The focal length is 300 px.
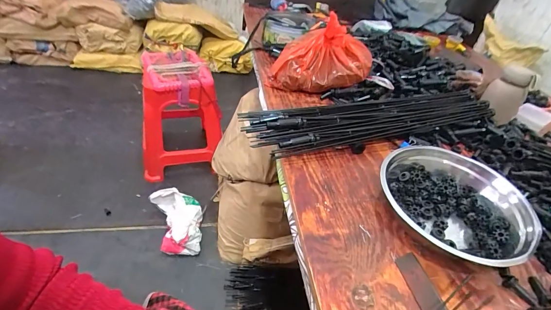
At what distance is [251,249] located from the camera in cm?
107.7

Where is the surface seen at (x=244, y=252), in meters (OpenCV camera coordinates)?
(-0.115, 0.358, 1.112)

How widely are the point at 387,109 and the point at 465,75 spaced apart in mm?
301

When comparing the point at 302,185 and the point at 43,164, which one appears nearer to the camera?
the point at 302,185

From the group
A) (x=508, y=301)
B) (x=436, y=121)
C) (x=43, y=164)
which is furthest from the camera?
(x=43, y=164)

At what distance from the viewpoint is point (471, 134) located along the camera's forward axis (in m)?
0.675

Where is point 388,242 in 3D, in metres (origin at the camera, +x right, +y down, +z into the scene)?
(0.167, 0.129, 0.449)

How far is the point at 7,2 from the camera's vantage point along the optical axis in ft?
6.387

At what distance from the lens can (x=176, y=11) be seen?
2070mm

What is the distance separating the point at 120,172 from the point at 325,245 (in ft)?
4.448

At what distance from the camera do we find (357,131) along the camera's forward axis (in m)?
0.615

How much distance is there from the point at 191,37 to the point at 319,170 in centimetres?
201.3

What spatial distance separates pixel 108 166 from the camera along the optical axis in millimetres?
1524

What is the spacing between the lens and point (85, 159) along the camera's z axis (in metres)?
1.546

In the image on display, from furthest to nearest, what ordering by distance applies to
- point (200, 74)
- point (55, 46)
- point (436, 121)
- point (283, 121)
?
point (55, 46)
point (200, 74)
point (436, 121)
point (283, 121)

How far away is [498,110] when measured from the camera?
0.738m

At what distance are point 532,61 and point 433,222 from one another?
1.891m

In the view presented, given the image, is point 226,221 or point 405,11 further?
point 405,11

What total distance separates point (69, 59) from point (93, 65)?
16.0 cm

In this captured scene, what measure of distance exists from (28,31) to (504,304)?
2762 mm

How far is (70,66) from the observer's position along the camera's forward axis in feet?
7.106

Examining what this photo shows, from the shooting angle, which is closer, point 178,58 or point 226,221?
point 226,221

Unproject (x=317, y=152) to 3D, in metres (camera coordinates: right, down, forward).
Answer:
(0.080, -0.005, 0.578)
